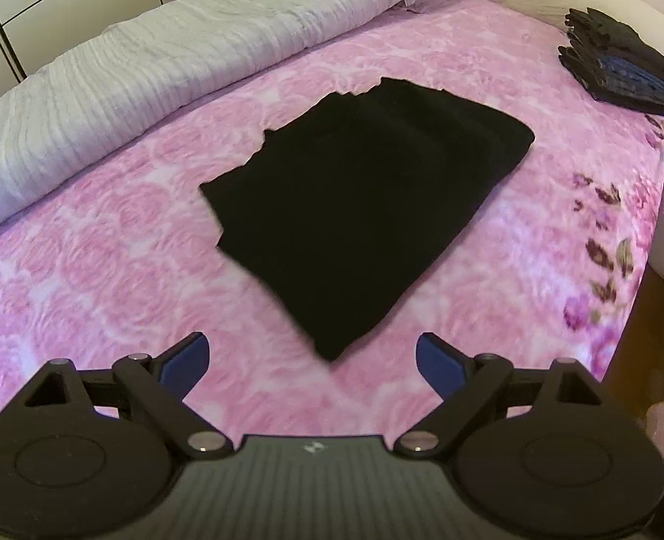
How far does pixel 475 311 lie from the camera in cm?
40.8

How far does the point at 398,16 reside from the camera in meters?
0.833

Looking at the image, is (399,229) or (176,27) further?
(176,27)

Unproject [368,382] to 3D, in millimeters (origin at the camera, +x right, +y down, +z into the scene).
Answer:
(40, 119, 374)

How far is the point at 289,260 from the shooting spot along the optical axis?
0.435 meters

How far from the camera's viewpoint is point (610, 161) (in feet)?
1.738

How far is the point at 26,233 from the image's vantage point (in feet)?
1.594

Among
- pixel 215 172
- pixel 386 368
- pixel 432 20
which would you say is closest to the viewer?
pixel 386 368

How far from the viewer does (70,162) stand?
0.512m

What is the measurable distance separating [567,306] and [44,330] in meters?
0.724

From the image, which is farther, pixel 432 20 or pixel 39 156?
pixel 432 20

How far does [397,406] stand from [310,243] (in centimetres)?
21.7

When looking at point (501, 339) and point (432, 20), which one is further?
point (432, 20)

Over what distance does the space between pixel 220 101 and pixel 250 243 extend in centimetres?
36.8

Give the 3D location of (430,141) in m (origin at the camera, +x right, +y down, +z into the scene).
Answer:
(0.157, -0.201, 0.531)

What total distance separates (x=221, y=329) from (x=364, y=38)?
754mm

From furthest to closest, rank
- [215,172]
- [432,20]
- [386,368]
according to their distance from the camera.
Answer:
[432,20]
[215,172]
[386,368]

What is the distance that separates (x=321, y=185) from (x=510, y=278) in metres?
0.283

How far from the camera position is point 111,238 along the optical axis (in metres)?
0.480

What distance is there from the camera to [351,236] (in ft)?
1.466

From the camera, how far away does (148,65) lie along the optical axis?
578mm

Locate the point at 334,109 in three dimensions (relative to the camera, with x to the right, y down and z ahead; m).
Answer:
(0.006, -0.272, 0.575)

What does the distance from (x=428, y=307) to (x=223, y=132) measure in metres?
0.453
